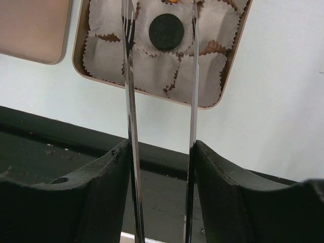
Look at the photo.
Give the lateral move that would center the gripper on the black cookie at column 166, row 24.
4 millimetres to the right to line up with the black cookie at column 166, row 24.
Tell me whether the jaws would still fall short of the black cookie at column 166, row 24 once pushed 98 millimetres along their axis. Write 1 for yes and 0 for no.
1
